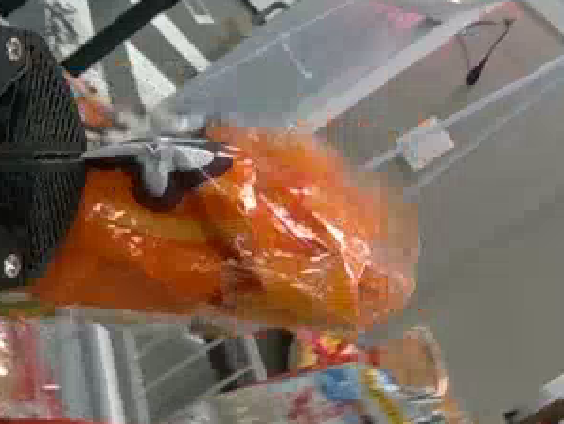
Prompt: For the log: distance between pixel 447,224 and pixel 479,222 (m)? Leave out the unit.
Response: 0.073

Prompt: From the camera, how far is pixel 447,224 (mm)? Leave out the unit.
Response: 1665

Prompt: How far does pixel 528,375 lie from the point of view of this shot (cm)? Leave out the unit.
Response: 196.5

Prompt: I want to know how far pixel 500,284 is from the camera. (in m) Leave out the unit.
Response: 1.707

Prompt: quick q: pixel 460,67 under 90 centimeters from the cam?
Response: no

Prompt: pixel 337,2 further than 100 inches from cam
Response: no

